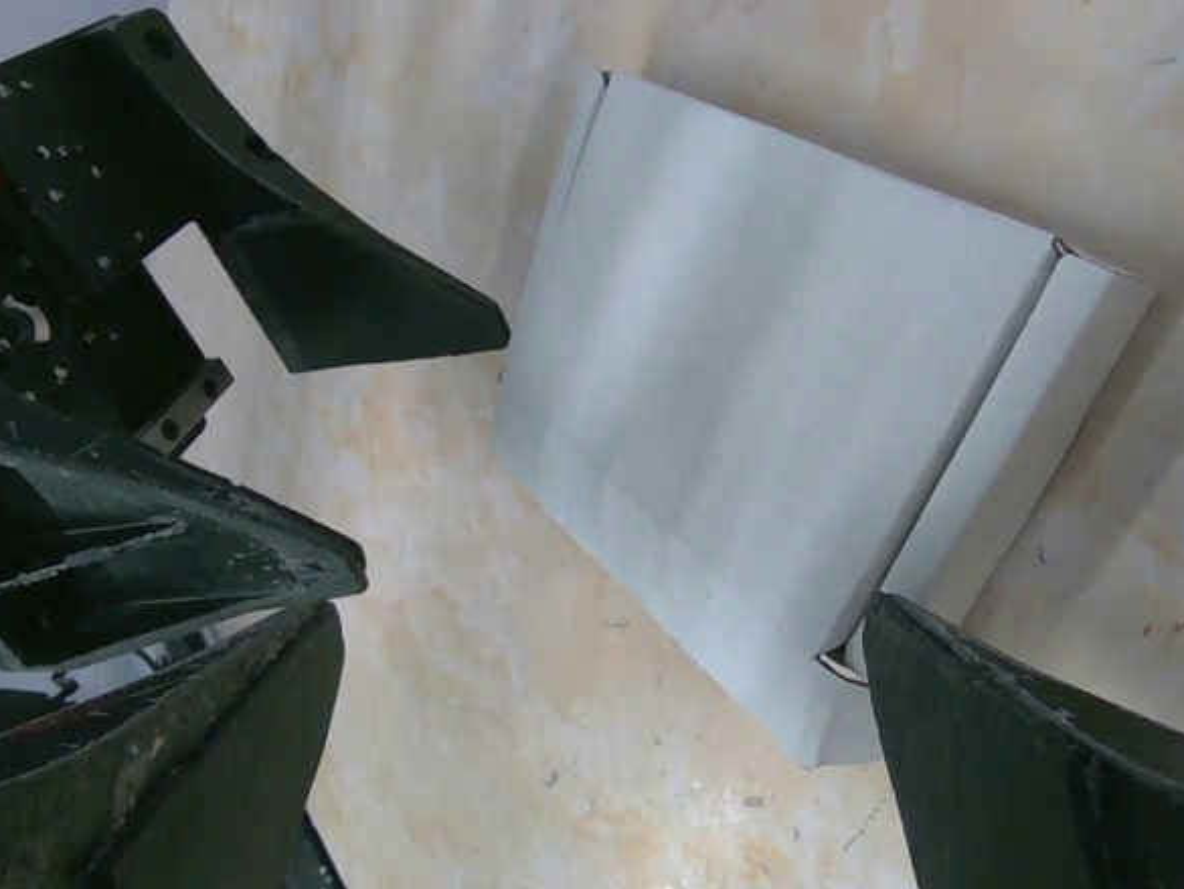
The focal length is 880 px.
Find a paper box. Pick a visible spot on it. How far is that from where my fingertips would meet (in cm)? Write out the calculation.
Where the fingertips would meet: pixel (602, 613), depth ≈ 14.9 cm
Paper box: pixel (812, 353), depth ≈ 15.9 cm
Forward = object depth - fingertip depth = 15.9 - 14.9 = 1.0 cm
Right of the fingertips ≈ 3.8 cm
Down from the fingertips ≈ -4.6 cm
Straight-line distance = √(forward² + right² + down²) = √(1.0² + 3.8² + (-4.6)²) = 6.0 cm
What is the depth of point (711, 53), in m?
0.211
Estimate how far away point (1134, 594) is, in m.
0.147
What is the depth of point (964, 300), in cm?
13.9
